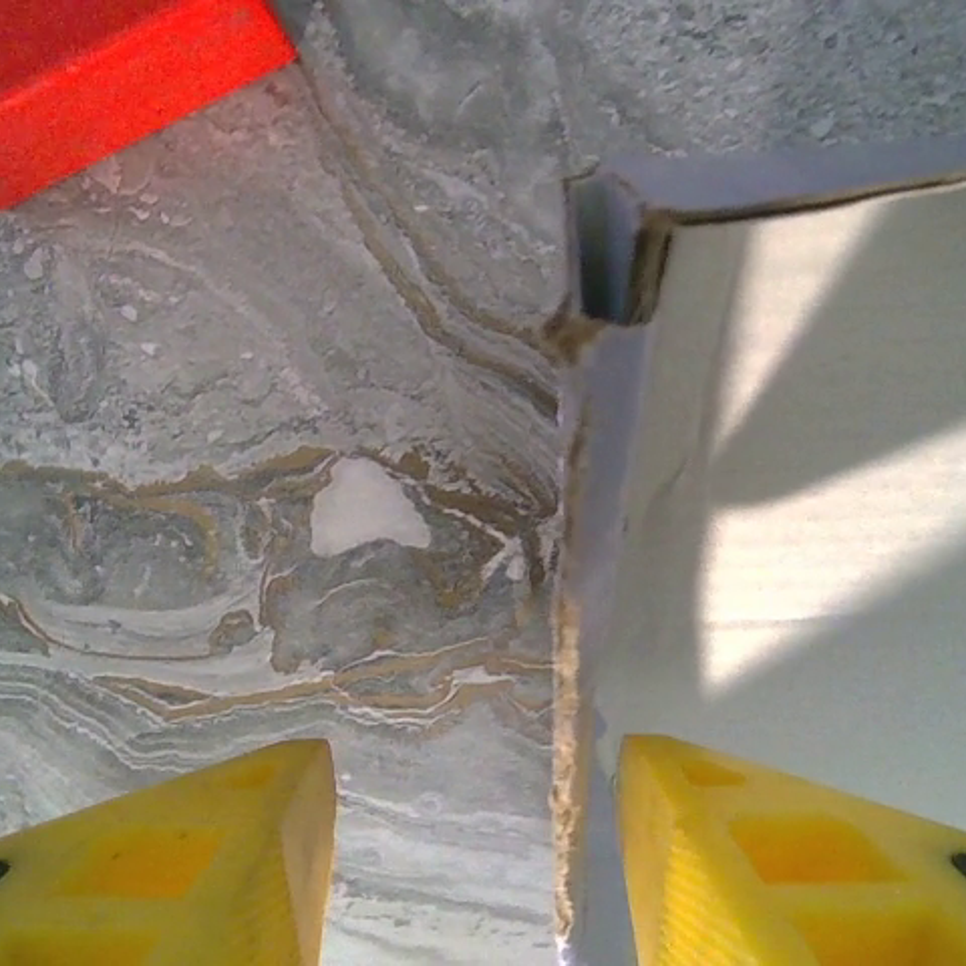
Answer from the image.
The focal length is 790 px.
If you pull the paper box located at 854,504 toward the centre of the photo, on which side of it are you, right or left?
left

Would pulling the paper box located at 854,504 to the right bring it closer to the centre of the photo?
no

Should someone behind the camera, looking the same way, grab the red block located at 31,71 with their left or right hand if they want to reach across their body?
right

